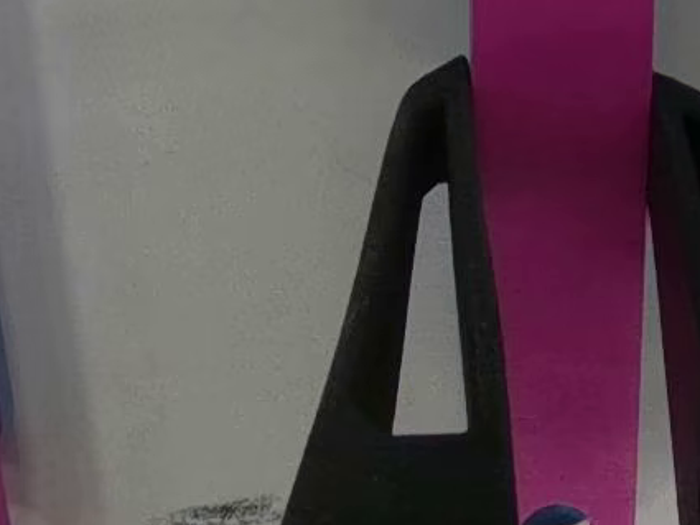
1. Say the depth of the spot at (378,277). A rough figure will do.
97 millimeters
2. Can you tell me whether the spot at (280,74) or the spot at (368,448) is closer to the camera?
the spot at (368,448)
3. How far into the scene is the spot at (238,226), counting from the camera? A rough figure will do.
138 millimeters
